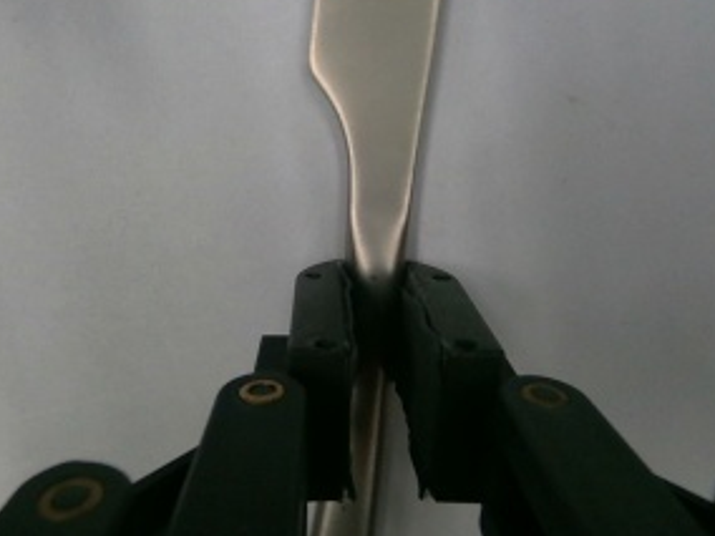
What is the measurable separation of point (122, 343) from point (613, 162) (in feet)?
0.327

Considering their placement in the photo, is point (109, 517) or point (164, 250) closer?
point (109, 517)

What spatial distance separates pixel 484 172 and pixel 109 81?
0.232ft

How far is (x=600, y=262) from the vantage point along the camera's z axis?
106 mm

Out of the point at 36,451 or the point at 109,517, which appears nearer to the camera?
the point at 109,517

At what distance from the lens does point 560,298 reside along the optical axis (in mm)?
108

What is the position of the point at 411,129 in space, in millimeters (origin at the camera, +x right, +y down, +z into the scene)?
(8, -22, 86)

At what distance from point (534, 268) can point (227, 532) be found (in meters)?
0.078

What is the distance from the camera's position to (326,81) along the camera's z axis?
8.8 cm

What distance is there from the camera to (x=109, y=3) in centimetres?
9.4

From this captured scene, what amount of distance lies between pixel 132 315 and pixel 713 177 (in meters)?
0.112

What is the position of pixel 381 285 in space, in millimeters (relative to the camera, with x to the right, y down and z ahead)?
(4, 3, 89)

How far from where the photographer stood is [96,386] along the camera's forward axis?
0.358 ft

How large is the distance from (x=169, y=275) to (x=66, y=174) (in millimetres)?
27

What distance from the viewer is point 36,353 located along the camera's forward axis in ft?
0.352

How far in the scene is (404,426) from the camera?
0.313 ft

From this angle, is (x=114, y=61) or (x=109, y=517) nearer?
(x=109, y=517)

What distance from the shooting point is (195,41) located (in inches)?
3.76

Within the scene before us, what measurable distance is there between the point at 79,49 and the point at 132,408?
0.232ft

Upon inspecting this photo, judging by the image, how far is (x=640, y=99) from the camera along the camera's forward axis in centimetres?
10.0

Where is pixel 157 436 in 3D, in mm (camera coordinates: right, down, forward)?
(-42, 35, 112)
